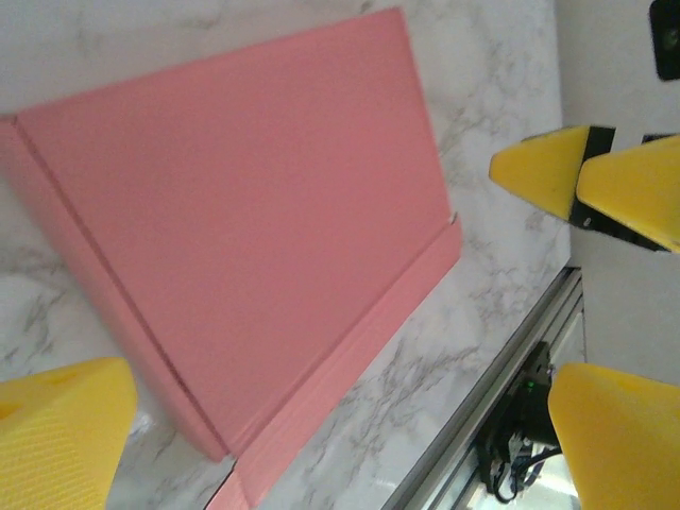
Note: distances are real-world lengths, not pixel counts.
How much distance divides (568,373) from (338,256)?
0.12m

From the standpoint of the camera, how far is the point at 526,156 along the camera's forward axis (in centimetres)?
24.9

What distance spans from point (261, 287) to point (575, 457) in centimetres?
11.8

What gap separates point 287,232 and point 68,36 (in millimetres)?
101

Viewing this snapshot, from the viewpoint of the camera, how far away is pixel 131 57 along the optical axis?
0.496 feet

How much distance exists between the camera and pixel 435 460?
12.99 inches

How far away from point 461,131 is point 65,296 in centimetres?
30.8

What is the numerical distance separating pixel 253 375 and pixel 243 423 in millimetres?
18

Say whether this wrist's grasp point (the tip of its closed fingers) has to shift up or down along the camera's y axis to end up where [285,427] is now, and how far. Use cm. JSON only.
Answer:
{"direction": "down", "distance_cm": 4.4}

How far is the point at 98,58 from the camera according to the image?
0.14 meters

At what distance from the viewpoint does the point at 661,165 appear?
0.14m

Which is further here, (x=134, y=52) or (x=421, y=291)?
(x=421, y=291)

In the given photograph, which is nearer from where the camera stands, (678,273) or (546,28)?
(546,28)

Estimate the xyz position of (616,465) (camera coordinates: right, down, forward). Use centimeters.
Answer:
(4.9, 3.8, 7.3)

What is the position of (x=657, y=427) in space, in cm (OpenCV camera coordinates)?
(5.0, 2.7, 6.4)

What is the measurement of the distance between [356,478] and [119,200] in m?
0.22

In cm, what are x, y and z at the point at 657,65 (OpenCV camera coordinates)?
(16.4, -9.7, 21.2)

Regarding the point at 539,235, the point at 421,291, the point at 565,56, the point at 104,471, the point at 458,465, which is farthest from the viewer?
the point at 565,56

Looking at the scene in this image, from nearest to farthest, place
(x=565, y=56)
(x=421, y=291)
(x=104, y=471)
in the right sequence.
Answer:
1. (x=104, y=471)
2. (x=421, y=291)
3. (x=565, y=56)

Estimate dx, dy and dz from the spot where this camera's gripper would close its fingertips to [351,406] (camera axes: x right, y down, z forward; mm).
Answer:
(7, 62, 154)

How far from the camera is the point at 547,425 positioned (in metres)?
0.41

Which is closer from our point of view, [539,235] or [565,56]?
[539,235]

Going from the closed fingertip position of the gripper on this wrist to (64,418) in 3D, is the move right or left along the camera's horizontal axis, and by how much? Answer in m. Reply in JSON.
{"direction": "left", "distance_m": 0.049}

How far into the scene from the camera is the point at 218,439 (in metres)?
0.15

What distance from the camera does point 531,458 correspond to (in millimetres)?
437

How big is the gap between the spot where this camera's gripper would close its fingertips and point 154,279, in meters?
0.08

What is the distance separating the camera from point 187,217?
0.14 m
